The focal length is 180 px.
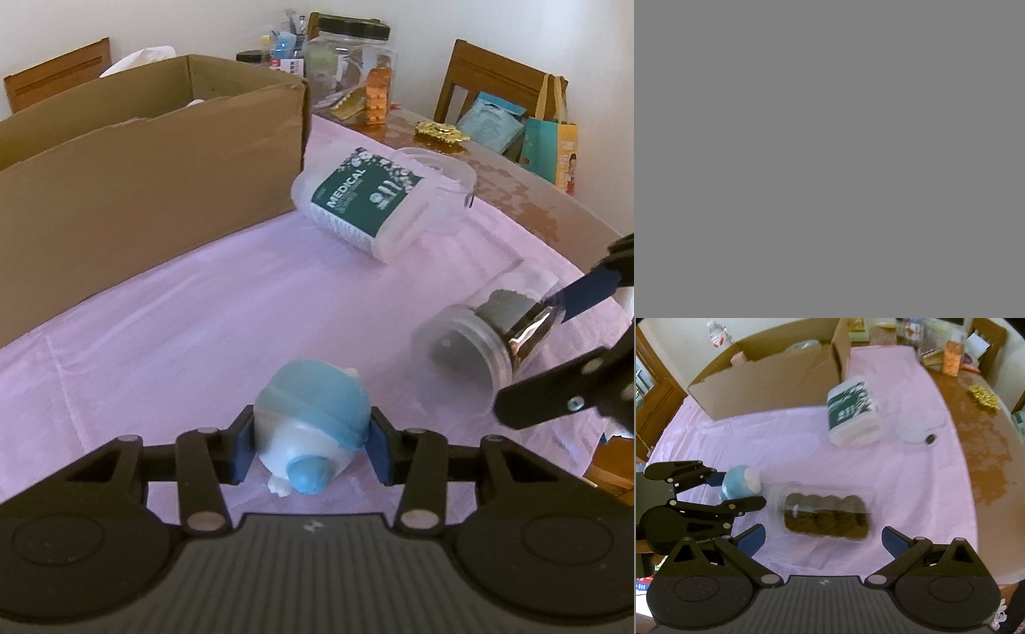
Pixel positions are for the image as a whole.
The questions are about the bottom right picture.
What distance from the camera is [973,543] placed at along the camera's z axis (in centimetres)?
13.2

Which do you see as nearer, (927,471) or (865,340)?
(927,471)

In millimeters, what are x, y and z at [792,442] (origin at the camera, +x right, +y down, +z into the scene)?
(-42, -57, 237)

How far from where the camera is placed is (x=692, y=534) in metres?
0.11

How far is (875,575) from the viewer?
58mm

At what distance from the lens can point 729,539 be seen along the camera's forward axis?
86 mm

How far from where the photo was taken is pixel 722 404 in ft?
0.89

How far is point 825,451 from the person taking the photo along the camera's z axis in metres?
0.22

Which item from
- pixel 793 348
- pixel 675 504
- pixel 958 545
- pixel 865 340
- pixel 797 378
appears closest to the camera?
pixel 958 545

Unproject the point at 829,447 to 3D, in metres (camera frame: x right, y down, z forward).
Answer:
(0.006, -0.046, 0.220)

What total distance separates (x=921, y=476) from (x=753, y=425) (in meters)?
0.26

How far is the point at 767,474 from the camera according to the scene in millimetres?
223

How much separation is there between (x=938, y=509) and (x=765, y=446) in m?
0.23

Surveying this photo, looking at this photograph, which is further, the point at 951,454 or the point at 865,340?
the point at 865,340

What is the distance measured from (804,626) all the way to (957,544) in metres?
0.08

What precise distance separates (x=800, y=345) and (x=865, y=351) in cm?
15.0

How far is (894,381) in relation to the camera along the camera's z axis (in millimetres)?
257
